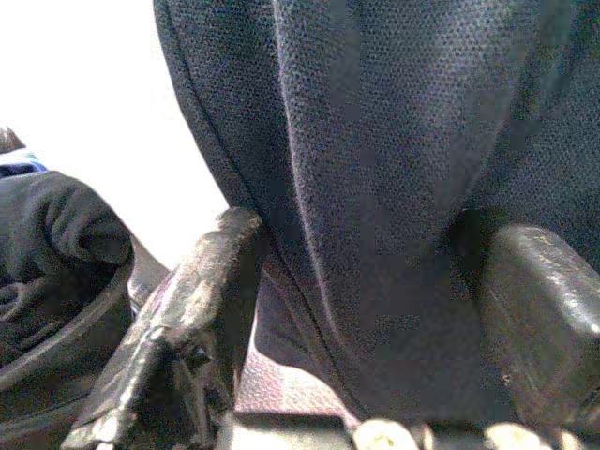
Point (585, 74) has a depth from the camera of 82 millimetres.
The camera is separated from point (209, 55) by 79 millimetres.
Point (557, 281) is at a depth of 65 millimetres.
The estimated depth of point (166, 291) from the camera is 62 millimetres.
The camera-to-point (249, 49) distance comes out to 78 millimetres.
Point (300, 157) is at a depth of 80 millimetres.
